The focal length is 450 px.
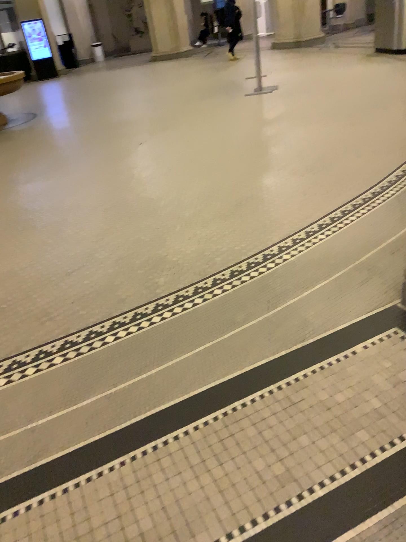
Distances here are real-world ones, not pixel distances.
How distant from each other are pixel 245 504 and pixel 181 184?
300cm

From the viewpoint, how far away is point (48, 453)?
1.62m

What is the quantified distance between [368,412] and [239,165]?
3.00 meters

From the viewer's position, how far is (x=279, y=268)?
2.49 m

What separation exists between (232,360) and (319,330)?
0.42 metres

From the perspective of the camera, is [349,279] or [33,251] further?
[33,251]

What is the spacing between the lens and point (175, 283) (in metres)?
2.52

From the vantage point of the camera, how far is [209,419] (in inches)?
64.9

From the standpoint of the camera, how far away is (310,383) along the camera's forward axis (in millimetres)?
1736

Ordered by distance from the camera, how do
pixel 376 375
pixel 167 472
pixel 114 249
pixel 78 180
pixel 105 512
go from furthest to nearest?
pixel 78 180, pixel 114 249, pixel 376 375, pixel 167 472, pixel 105 512

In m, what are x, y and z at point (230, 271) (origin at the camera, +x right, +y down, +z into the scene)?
(0.16, 0.03, 2.55)

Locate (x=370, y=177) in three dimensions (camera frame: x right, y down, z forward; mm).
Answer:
(1301, -675, 3473)

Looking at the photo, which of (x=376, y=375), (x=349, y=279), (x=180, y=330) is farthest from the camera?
(x=349, y=279)

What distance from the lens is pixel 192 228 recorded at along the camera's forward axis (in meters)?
3.12

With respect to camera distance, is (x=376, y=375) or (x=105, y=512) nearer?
(x=105, y=512)

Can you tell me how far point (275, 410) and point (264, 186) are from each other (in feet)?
7.61

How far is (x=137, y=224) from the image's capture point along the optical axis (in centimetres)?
333

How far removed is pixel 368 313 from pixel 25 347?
1.64 meters

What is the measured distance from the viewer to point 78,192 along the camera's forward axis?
13.7 feet

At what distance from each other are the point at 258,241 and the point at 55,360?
1.40 meters

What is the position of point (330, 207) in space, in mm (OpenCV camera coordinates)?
(886, -399, 3107)

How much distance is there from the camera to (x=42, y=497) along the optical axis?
1.46 m
